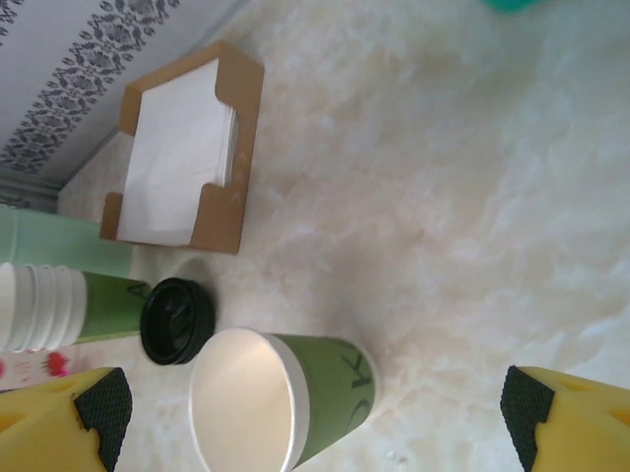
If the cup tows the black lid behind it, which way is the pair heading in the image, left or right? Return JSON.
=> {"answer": "right"}
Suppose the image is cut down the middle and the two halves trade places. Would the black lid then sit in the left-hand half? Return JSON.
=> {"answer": "no"}
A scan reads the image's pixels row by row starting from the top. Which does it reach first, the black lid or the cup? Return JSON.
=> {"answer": "the black lid"}
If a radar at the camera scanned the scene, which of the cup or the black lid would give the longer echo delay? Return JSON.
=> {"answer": "the black lid"}
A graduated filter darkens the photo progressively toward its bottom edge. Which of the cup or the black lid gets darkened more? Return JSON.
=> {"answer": "the cup"}
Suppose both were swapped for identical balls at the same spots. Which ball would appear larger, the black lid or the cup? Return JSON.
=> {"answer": "the cup"}
